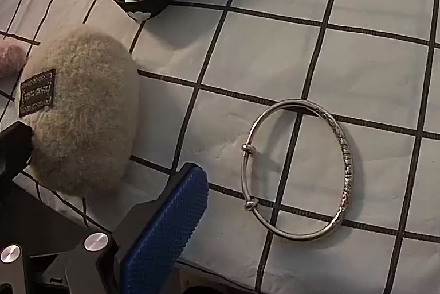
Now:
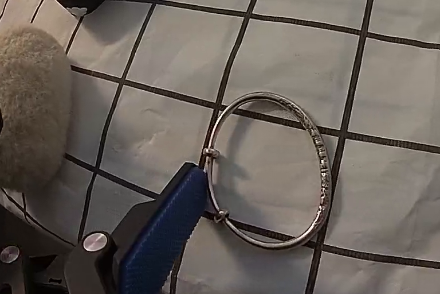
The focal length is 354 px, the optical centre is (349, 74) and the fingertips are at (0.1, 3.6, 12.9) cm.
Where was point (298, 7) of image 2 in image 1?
[370, 18]
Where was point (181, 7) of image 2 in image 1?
[254, 15]
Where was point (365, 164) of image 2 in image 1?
[437, 158]
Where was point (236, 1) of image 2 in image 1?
[310, 11]
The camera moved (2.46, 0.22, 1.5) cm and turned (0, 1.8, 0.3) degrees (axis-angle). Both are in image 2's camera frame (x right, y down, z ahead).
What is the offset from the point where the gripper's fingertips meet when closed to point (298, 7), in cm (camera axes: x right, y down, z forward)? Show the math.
Same point in image 1: (370, 18)
Lens distortion: small
Corrected for the turn = (370, 18) rotated by (0, -1.8, -0.3) degrees = (359, 18)
Parallax in x = 359 - 298 = 61 px
Pixels from centre = 359 - 349 = 10 px
Depth = (focal length * move right - pixels from centre * move ahead) / parallax = (354 * 2.46 - 10 * 1.5) / 61 = (870.84 - 15) / 61 = 855.84 / 61 = 14.0 cm
Right of the camera = (x - centre x) * depth / focal length = (298 - 349) * 14.0 / 354 = -2.0 cm
Down from the camera = (y - centre y) * depth / focal length = (7 - 74) * 14.0 / 354 = -2.6 cm
Offset = (right, down, depth) - fingertips = (-2.0, -2.6, 14.0) - (0.1, 3.6, 12.9) = (-2.1, -6.2, 1.1) cm
Would the fingertips close on that exact spot? no
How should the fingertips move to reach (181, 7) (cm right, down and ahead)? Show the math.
Same point in image 1: (254, 15)
Lens distortion: too large to triangulate
Depth by eye ~ 13.9 cm
Right of the camera ~ -7.3 cm
Down from the camera ~ -2.9 cm
Offset = (right, down, depth) - fingertips = (-7.3, -2.9, 13.9) - (0.1, 3.6, 12.9) = (-7.4, -6.5, 1.0) cm
Would the fingertips close on that exact spot? no
